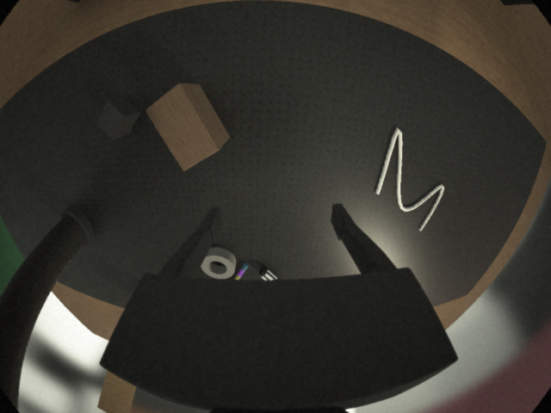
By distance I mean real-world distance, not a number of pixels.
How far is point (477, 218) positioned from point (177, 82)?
0.60 meters

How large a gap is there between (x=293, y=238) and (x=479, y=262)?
2.092 feet

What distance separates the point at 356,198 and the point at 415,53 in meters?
0.22

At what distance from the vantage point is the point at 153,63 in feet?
0.55

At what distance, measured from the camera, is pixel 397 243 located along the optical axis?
0.32 metres

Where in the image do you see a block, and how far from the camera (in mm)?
(188,124), 161 mm

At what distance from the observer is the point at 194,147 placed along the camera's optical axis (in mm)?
173

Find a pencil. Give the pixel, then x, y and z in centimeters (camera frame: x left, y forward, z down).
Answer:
(241, 271), at (5.7, 33.1, 11.0)

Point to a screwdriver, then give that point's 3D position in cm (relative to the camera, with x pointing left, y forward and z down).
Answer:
[267,274], at (1.3, 32.5, 11.3)

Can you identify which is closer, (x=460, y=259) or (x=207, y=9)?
(x=207, y=9)

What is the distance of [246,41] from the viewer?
167 millimetres

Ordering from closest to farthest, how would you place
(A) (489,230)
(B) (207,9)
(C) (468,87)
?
1. (B) (207,9)
2. (C) (468,87)
3. (A) (489,230)

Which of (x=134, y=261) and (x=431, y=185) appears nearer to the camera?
(x=431, y=185)

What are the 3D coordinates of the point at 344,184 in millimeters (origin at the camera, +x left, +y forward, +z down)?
(-92, 259, -29)

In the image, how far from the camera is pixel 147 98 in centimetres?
19.1

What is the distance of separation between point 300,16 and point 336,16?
0.04 meters

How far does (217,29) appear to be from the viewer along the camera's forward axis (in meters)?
0.16

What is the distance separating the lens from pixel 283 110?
210 mm

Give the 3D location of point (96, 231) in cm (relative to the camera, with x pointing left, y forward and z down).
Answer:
(35.6, 29.7, 5.1)

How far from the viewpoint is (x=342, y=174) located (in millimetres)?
252
